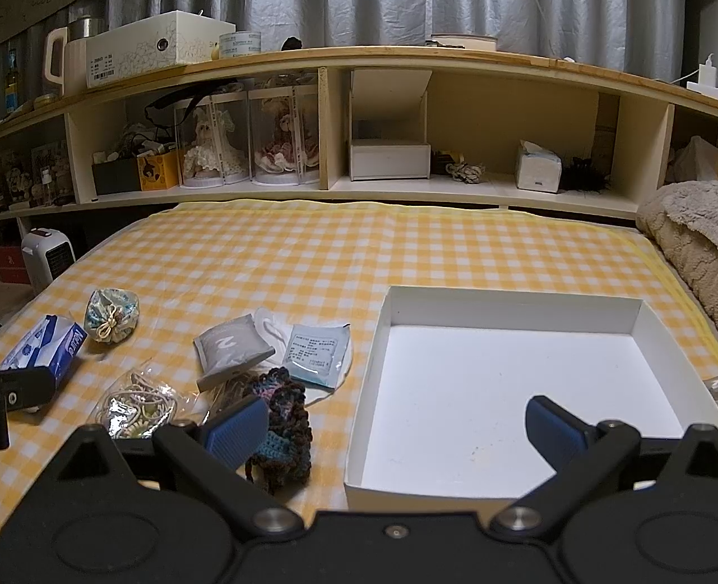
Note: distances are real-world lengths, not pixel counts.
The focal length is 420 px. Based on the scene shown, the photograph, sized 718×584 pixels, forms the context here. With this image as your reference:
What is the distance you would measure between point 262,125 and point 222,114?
10.0cm

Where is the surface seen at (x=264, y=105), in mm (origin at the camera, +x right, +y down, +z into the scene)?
(-224, -425, 877)

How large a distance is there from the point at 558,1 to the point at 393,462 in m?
1.107

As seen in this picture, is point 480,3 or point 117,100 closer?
point 480,3

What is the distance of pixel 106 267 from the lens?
599mm

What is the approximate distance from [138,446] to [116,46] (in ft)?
3.048

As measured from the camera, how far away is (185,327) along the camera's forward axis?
48.7cm

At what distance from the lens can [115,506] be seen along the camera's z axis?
5.3cm

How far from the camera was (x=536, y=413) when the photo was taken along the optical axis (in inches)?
4.58

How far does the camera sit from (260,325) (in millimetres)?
478

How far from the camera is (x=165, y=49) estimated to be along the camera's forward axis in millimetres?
665

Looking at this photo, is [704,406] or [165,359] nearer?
[704,406]

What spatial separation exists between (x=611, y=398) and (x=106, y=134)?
4.141 ft

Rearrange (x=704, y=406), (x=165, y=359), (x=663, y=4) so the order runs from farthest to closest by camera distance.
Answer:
(x=663, y=4) > (x=165, y=359) > (x=704, y=406)

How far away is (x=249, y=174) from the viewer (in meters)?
0.934

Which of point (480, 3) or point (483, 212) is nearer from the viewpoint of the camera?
point (483, 212)

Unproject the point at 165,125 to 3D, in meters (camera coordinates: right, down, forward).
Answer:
(-0.476, -0.399, 0.876)

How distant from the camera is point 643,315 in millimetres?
415

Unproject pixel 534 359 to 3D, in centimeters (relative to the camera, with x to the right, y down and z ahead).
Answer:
(18.7, 7.3, 41.6)

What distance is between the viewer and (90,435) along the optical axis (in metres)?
0.075

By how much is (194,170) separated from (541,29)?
939 millimetres

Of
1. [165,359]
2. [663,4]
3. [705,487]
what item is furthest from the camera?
[663,4]

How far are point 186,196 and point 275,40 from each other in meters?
0.487
